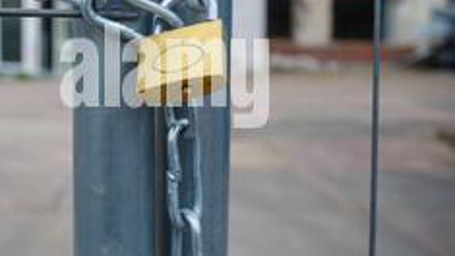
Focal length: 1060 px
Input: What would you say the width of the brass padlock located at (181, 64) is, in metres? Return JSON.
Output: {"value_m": 0.049}
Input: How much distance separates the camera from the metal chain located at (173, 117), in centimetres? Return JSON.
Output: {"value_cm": 55.7}
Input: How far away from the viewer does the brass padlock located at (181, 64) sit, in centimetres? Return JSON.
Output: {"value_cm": 52.9}
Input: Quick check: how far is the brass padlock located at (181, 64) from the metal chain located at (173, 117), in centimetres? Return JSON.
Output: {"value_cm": 3.9}
